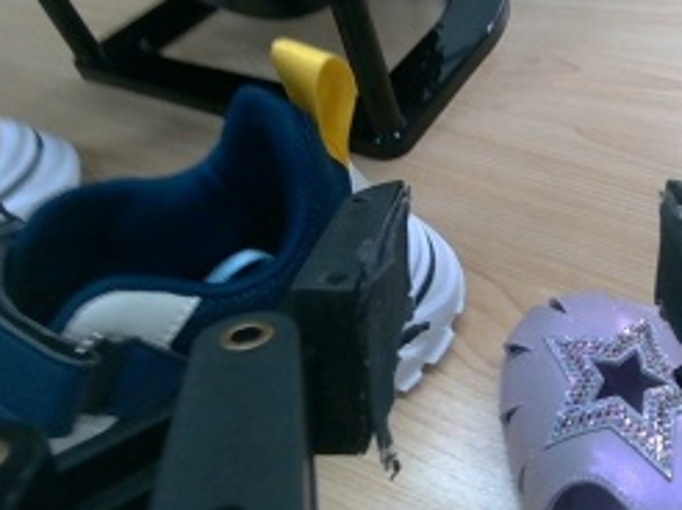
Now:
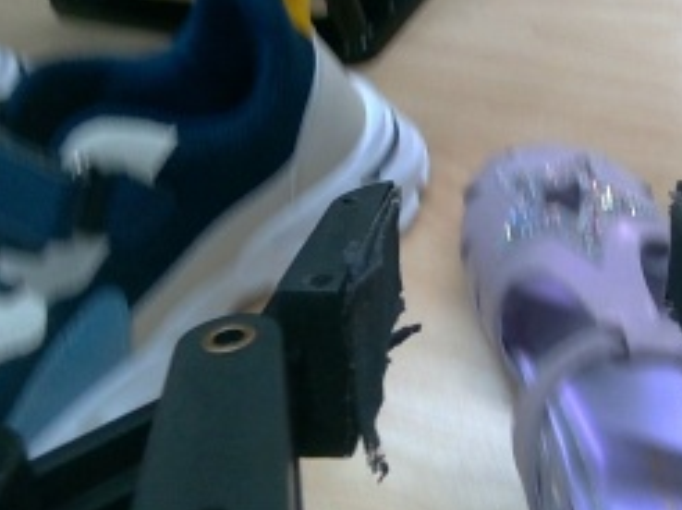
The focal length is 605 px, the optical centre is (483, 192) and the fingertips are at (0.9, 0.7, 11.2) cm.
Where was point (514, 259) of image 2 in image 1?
[566, 450]
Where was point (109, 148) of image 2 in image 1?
[123, 318]
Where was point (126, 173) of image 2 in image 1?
[140, 343]
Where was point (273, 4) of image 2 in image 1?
[308, 138]
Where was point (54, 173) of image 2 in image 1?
[60, 356]
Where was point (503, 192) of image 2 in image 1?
[551, 356]
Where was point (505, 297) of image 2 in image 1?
[556, 498]
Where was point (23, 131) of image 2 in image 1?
[30, 299]
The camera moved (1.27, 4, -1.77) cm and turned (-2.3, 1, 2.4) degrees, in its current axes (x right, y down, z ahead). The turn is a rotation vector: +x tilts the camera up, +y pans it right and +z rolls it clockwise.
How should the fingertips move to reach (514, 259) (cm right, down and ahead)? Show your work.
In image 1: (566, 450)
Lens distortion: small
Corrected for the turn = (566, 450) rotated by (2.3, -1, -2.4) degrees = (564, 418)
Disparity in y = 418 - 259 = 159 px
Pixels from centre = 418 - 192 = 226 px
Depth = (focal length · move down - pixels from centre · move ahead) / disparity = (605 · 4 - 226 · (-1.77)) / 159 = (2420 - (-400.02)) / 159 = 2820.02 / 159 = 17.7 cm
Right of the camera = (x - centre x) · depth / focal length = (514 - 483) · 17.7 / 605 = 0.9 cm
Down from the camera = (y - centre y) · depth / focal length = (259 - 192) · 17.7 / 605 = 2.0 cm
Offset = (right, down, depth) - fingertips = (0.9, 2.0, 17.7) - (0.9, 0.7, 11.2) = (0.0, 1.3, 6.5) cm
Between the fingers? no
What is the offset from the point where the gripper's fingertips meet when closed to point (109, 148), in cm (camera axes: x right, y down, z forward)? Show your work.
In image 1: (123, 318)
Lens distortion: small
Corrected for the turn = (123, 318) rotated by (2.3, -1, -2.4) degrees = (117, 309)
Disparity in y = 309 - 148 = 161 px
Pixels from centre = 309 - 192 = 117 px
Depth = (focal length · move down - pixels from centre · move ahead) / disparity = (605 · 4 - 117 · (-1.77)) / 161 = (2420 - (-207.09)) / 161 = 2627.09 / 161 = 16.3 cm
Right of the camera = (x - centre x) · depth / focal length = (109 - 483) · 16.3 / 605 = -10.1 cm
Down from the camera = (y - centre y) · depth / focal length = (148 - 192) · 16.3 / 605 = -1.2 cm
Offset = (right, down, depth) - fingertips = (-10.1, -1.2, 16.3) - (0.9, 0.7, 11.2) = (-11.0, -1.9, 5.1) cm
Between the fingers? no
